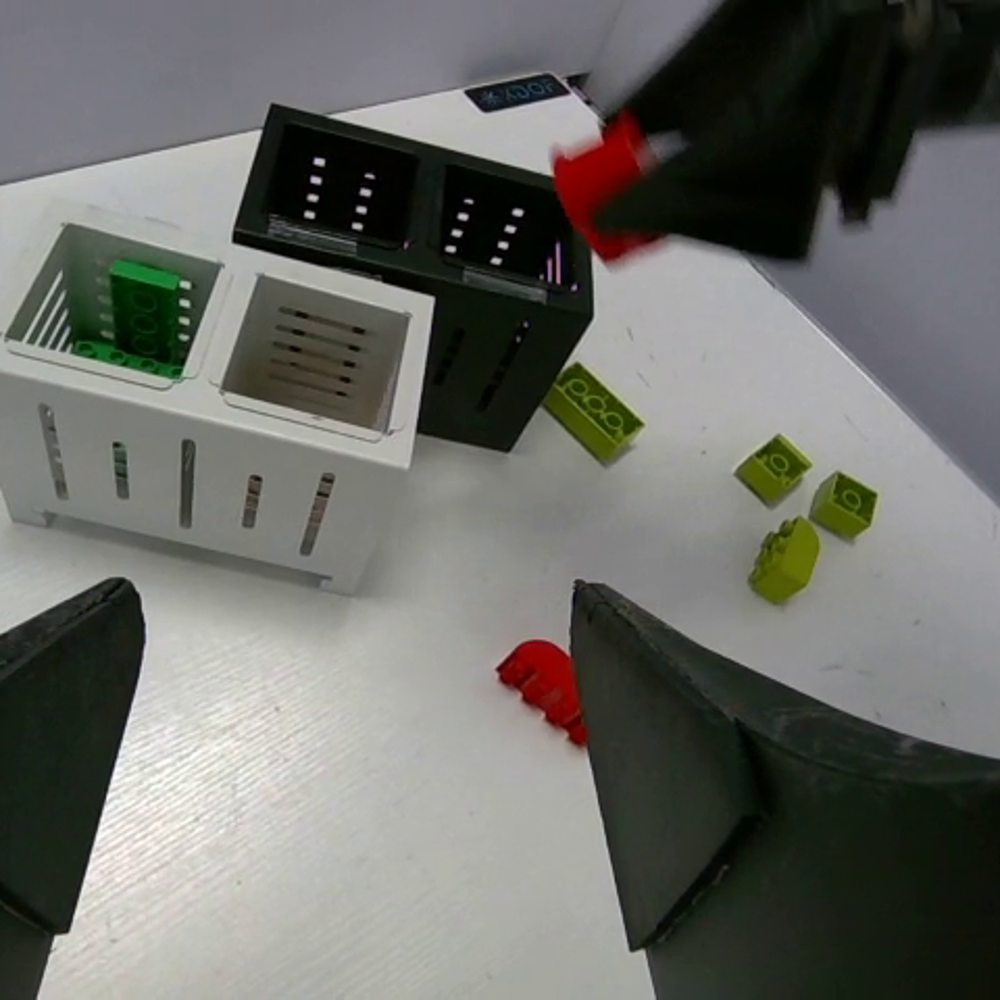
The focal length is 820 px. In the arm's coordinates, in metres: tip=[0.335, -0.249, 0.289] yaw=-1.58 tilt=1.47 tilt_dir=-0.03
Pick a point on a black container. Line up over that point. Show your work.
Black container: pixel (465, 230)
Going straight down, the gripper lands at: (234, 866)
Offset right in the image ≈ 0.094 m
Offset up in the image ≈ 0.348 m
Image right, in the arm's axes = (cos(yaw), sin(yaw)) = (cos(-1.58), sin(-1.58)) = (-0.009, -1.000)
Image up, in the arm's axes = (-sin(yaw), cos(yaw)) = (1.000, -0.009)
Move = offset right × image right + offset up × image up = 0.094 × (-0.009, -1.000) + 0.348 × (1.000, -0.009) = (0.347, -0.097) m
Target = tip + move = (0.335, -0.249) + (0.347, -0.097) = (0.682, -0.346) m
Distance to move = √(0.347² + (-0.097)²) = 0.360 m
Lined up before the move (within 0.02 m)? 0.360 ≥ 0.02, so no
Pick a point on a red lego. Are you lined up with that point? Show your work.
Red lego: pixel (538, 667)
Going straight down, the gripper lands at: (234, 866)
Offset right in the image ≈ 0.143 m
Offset up in the image ≈ 0.097 m
Image right, in the arm's axes = (cos(yaw), sin(yaw)) = (cos(-1.58), sin(-1.58)) = (-0.009, -1.000)
Image up, in the arm's axes = (-sin(yaw), cos(yaw)) = (1.000, -0.009)
Move = offset right × image right + offset up × image up = 0.143 × (-0.009, -1.000) + 0.097 × (1.000, -0.009) = (0.096, -0.144) m
Target = tip + move = (0.335, -0.249) + (0.096, -0.144) = (0.431, -0.393) m
Distance to move = √(0.096² + (-0.144)²) = 0.173 m
Lined up (within 0.02 m)? 0.173 ≥ 0.02, so no
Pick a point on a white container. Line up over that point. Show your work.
White container: pixel (269, 457)
Going straight down, the gripper lands at: (234, 866)
Offset right in the image ≈ -0.009 m (measured in the arm's xy plane; from this camera angle, the point appears right of the landing spot)
Offset up in the image ≈ 0.145 m
Image right, in the arm's axes = (cos(yaw), sin(yaw)) = (cos(-1.58), sin(-1.58)) = (-0.009, -1.000)
Image up, in the arm's axes = (-sin(yaw), cos(yaw)) = (1.000, -0.009)
Move = offset right × image right + offset up × image up = -0.009 × (-0.009, -1.000) + 0.145 × (1.000, -0.009) = (0.145, 0.008) m
Target = tip + move = (0.335, -0.249) + (0.145, 0.008) = (0.480, -0.241) m
Distance to move = √(0.145² + 0.008²) = 0.145 m
Lined up before the move (within 0.02 m)? 0.145 ≥ 0.02, so no
